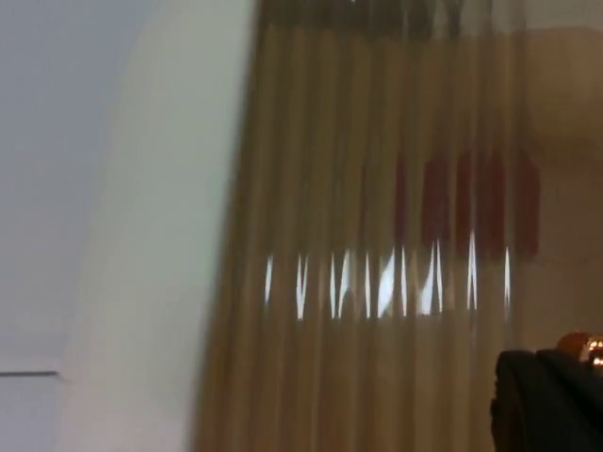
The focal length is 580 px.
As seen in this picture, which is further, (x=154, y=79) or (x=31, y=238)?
(x=154, y=79)

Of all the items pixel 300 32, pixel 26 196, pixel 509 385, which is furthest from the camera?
pixel 300 32

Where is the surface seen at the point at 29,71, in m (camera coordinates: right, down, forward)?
(-0.185, -0.111, 0.392)

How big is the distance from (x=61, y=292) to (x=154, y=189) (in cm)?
11.2

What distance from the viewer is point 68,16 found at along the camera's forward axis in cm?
41.3

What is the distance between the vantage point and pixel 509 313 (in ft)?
1.122

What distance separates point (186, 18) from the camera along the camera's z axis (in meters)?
0.498

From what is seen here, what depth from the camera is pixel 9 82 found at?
381mm

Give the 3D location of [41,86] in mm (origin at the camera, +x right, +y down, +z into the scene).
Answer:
(-181, -103, 401)

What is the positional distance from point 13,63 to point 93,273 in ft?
0.529

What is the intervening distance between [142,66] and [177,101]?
3.9 cm

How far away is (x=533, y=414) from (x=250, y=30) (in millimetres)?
443

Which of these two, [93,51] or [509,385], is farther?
[93,51]

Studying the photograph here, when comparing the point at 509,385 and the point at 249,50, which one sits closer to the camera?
the point at 509,385

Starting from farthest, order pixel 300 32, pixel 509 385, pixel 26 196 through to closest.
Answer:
1. pixel 300 32
2. pixel 26 196
3. pixel 509 385

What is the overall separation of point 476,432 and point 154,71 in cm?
36.7

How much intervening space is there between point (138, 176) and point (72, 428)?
206 millimetres

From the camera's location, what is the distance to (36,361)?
421 mm

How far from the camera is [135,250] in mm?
480

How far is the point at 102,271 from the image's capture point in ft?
1.505

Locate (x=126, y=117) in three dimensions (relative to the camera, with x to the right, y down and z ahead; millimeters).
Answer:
(-143, -96, 465)

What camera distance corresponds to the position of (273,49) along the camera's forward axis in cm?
46.8

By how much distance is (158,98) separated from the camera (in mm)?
489
